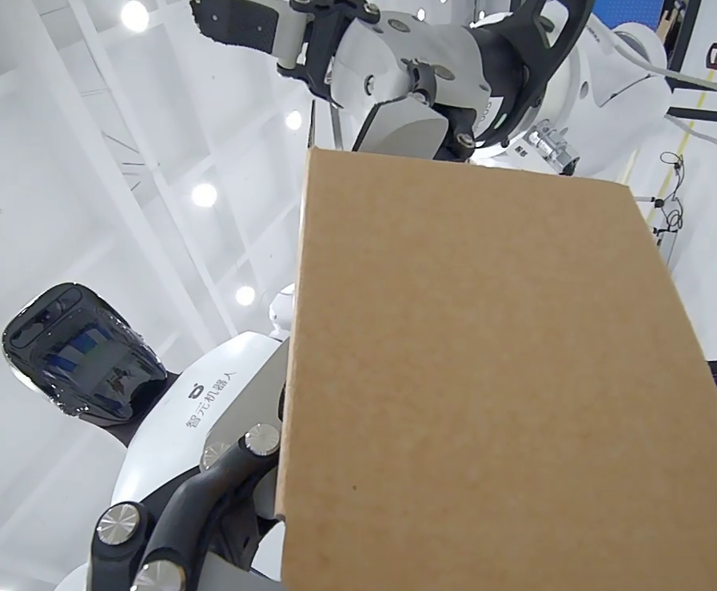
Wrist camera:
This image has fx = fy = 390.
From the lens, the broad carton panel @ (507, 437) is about 6.1 cm away.
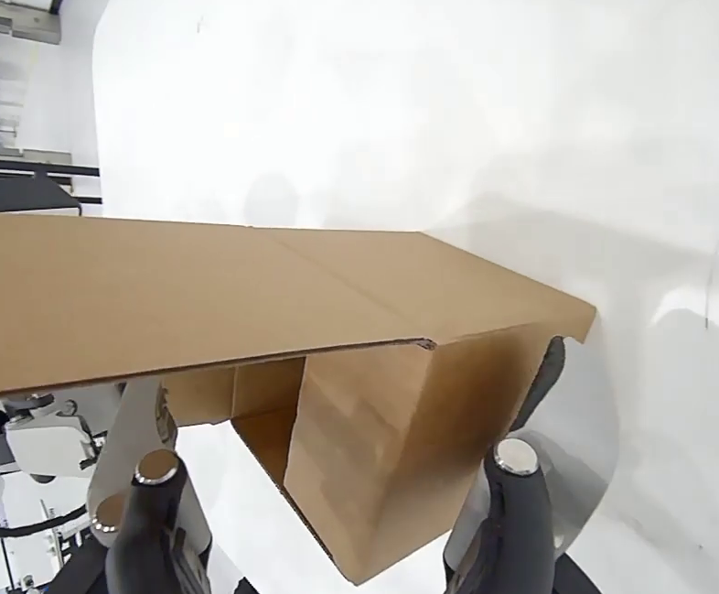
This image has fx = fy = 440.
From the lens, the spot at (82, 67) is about 270.7 cm away.
